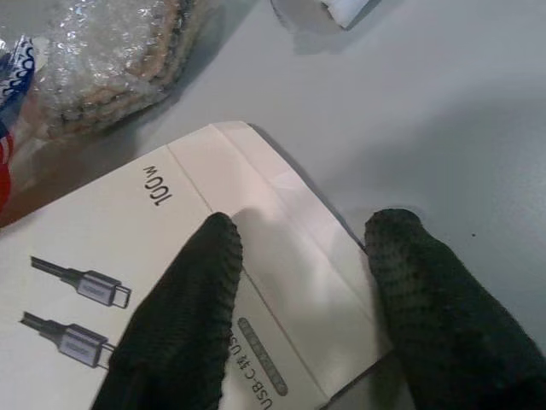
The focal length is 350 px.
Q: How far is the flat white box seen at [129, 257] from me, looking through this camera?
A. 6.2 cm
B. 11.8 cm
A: B
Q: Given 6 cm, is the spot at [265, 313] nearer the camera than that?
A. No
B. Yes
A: A
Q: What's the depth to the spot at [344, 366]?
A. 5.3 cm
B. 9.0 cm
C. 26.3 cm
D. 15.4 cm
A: B
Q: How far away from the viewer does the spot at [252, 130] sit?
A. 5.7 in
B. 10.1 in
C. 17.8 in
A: A
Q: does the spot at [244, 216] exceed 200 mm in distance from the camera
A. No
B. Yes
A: A
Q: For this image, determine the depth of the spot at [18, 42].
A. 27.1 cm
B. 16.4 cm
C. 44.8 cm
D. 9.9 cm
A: B
